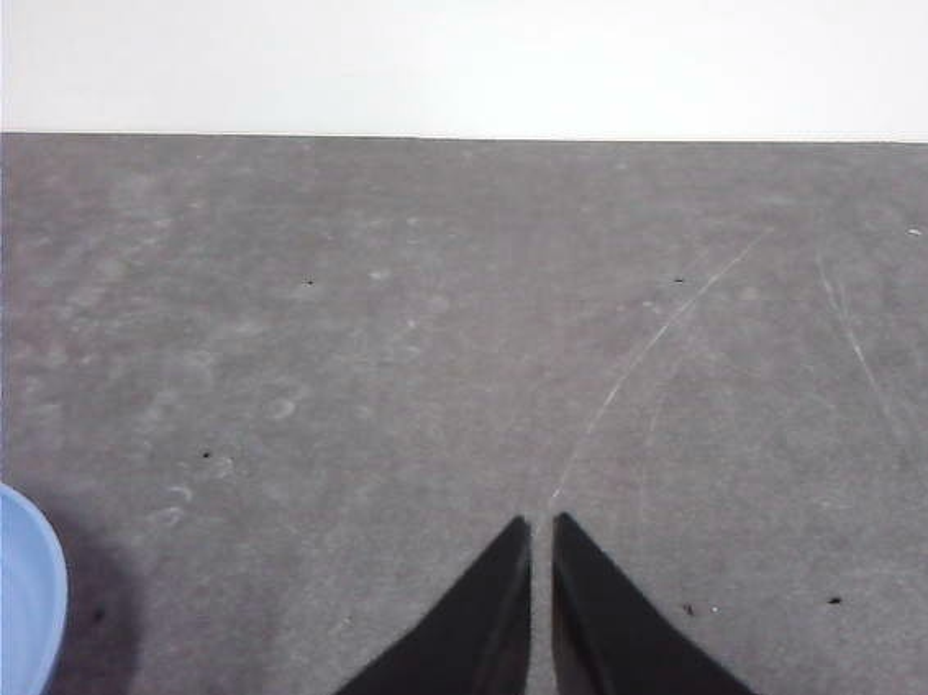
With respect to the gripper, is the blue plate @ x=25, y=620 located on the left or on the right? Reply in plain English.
From what I can see, left.

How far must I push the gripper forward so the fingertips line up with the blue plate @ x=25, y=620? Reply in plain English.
That'd be 8.3 centimetres.

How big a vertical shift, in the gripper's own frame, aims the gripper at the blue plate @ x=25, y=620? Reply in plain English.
Roughly 8.7 centimetres down.

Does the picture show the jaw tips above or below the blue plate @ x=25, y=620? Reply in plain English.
The jaw tips appear above the blue plate @ x=25, y=620 in the picture.

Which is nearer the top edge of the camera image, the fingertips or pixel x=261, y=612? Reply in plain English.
The fingertips are nearer the top of the camera image than pixel x=261, y=612.

